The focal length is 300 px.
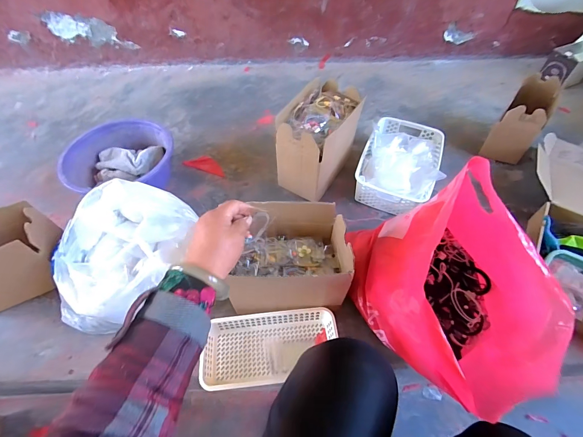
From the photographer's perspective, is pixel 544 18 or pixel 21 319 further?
pixel 544 18

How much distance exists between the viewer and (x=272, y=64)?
1307mm

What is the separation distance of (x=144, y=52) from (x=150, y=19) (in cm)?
13.8

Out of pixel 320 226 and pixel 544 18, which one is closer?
pixel 320 226

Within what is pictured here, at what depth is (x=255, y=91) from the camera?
119.7cm

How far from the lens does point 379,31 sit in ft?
4.048

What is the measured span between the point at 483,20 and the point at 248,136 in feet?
3.477

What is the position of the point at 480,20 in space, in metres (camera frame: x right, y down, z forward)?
(0.756, -0.790, 1.212)

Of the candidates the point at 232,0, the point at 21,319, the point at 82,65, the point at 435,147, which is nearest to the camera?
the point at 21,319

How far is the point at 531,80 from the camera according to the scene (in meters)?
0.915

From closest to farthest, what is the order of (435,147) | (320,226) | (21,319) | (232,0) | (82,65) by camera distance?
1. (320,226)
2. (21,319)
3. (435,147)
4. (232,0)
5. (82,65)

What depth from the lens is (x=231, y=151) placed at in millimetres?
974

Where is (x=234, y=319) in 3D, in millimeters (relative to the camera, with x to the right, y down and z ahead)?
(-118, 209, 632)

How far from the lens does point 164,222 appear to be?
0.697 m

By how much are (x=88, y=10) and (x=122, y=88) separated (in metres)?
0.278

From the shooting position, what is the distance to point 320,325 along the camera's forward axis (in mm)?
654

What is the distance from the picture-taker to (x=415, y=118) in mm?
1127

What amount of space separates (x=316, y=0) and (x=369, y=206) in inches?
33.05

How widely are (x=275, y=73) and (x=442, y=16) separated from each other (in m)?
0.695

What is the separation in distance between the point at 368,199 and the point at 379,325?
34.0 centimetres

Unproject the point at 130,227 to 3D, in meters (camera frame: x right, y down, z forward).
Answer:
(-0.355, 0.020, 0.670)

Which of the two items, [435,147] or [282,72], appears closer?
[435,147]

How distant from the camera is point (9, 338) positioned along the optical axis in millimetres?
657
